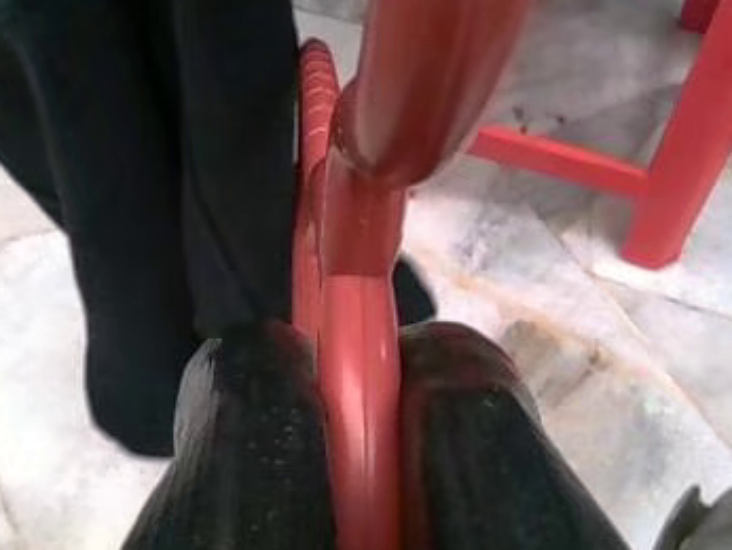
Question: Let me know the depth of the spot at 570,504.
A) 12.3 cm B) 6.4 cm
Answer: B

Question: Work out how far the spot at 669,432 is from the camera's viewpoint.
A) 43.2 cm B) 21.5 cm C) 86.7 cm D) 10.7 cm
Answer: C

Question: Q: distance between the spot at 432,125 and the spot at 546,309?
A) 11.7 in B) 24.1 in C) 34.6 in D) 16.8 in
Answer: C

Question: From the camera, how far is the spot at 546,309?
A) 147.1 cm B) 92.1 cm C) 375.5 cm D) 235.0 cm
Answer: B

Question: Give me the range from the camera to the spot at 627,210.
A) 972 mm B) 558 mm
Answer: A

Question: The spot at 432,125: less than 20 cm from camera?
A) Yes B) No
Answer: A

